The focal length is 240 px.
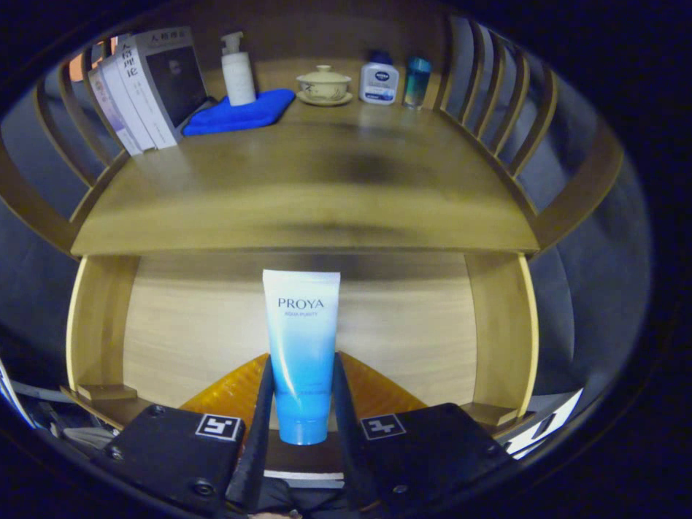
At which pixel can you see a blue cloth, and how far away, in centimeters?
[238,112], 24.2 centimeters

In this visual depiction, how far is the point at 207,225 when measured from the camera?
16.6 centimetres

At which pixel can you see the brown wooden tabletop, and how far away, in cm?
(300, 195), 18.9 cm

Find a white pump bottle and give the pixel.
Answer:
(237,70)

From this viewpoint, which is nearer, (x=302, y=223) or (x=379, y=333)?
(x=302, y=223)

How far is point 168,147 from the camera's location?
0.22 metres

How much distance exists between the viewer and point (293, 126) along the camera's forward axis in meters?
0.25

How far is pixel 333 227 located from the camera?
0.18 meters

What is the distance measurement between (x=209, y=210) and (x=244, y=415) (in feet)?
0.59

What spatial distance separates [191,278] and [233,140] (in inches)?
8.26

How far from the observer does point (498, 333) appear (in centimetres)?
21.7

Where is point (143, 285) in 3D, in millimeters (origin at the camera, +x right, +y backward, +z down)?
(-278, -235, 42)

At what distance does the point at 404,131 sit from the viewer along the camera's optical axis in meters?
0.27

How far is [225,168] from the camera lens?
200mm

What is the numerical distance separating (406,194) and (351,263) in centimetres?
12.1

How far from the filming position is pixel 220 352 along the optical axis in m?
0.21

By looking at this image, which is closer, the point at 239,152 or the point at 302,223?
the point at 302,223

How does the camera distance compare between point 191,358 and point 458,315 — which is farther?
point 458,315

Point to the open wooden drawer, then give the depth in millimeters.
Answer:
[198,326], 223 millimeters

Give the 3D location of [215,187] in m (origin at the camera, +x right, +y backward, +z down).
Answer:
(-0.119, -0.187, -0.080)

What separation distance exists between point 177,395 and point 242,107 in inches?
17.90
